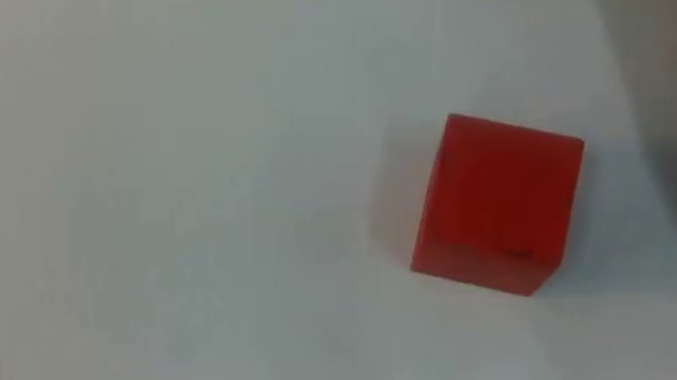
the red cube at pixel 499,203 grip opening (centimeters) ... 5.1
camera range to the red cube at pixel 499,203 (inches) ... 12.3
